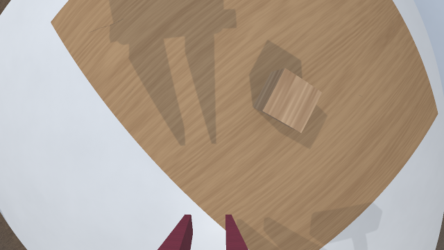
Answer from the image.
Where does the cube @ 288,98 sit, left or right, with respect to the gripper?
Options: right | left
right
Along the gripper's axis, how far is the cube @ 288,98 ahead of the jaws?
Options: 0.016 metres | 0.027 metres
0.027 metres
